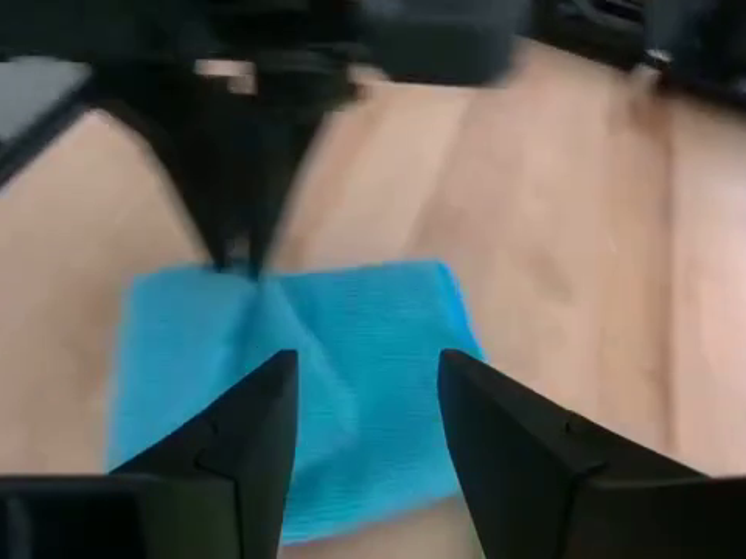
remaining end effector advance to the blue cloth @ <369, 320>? 0.095 m
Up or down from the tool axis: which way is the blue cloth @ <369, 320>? down
